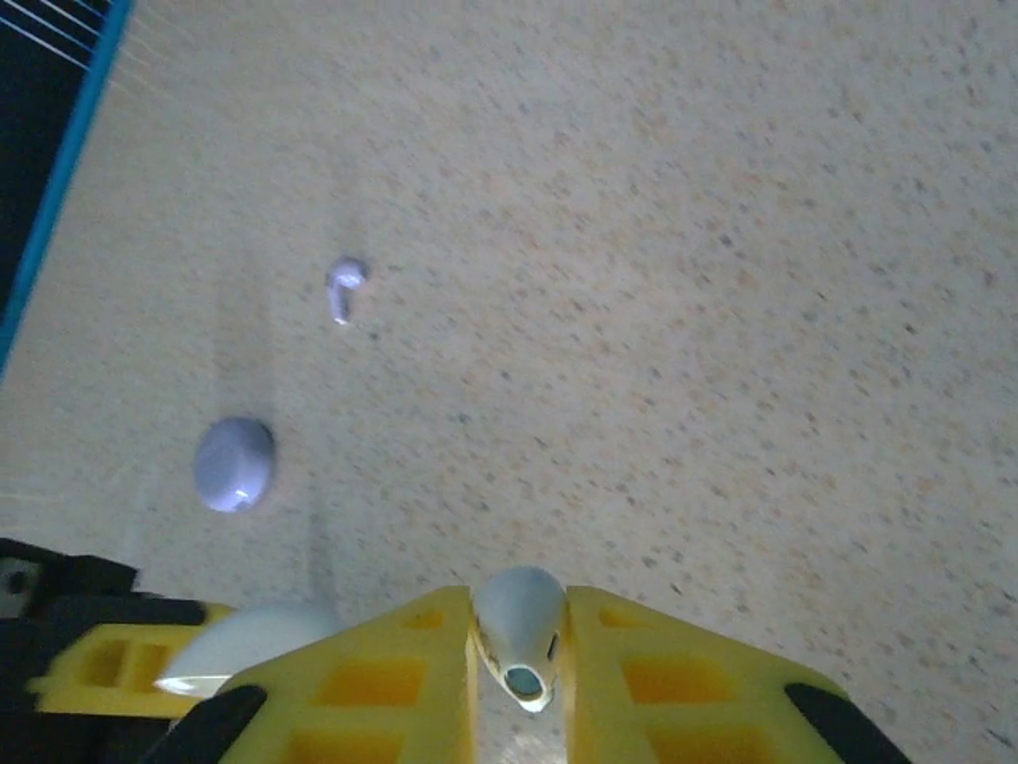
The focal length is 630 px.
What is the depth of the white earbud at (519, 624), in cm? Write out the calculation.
Real size ≈ 1.8 cm
Edge pixels: (519, 567), (519, 704)
Apparent size = 704 - 567 = 137 px
Distance from the camera = focal length × real size / apparent size = 630 × 1.8 / 137 = 8.3 cm
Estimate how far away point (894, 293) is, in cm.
18.5
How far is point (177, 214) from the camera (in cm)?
44.3
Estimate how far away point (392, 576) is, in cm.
26.6
